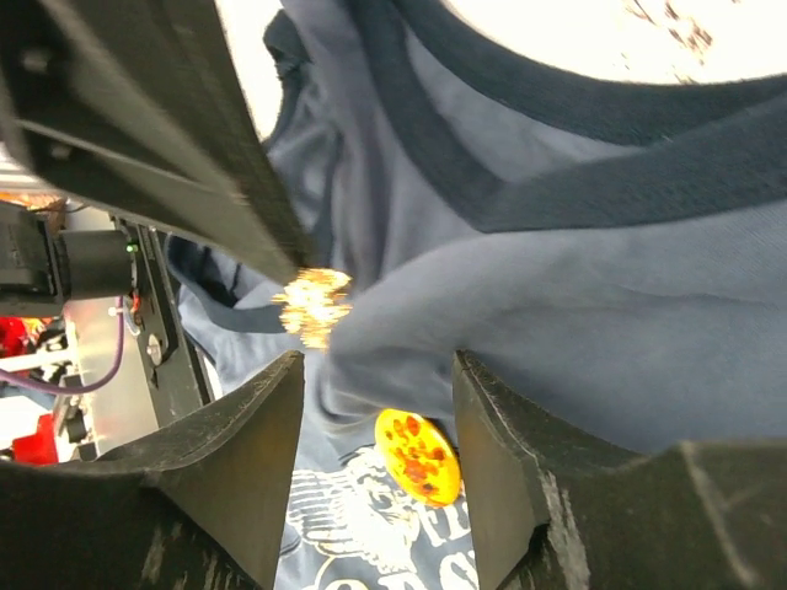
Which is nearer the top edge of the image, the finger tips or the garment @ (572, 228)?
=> the garment @ (572, 228)
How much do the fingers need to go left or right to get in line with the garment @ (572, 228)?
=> right by 1.8 inches
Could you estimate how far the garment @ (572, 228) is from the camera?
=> approx. 4.3 inches
